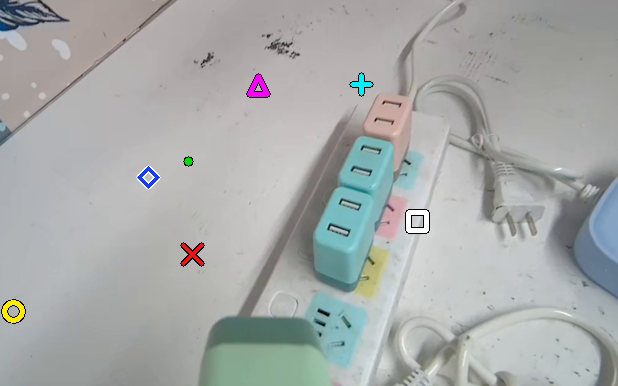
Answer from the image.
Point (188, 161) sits 38.5 cm from the camera.
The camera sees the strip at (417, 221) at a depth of 28.9 cm.
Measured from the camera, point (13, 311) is 30.7 cm away.
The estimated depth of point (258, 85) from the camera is 44.2 cm.
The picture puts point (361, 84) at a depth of 42.3 cm.
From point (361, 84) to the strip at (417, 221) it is 18.2 cm.
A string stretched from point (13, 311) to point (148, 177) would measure 15.0 cm.
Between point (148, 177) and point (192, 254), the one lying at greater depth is point (148, 177).
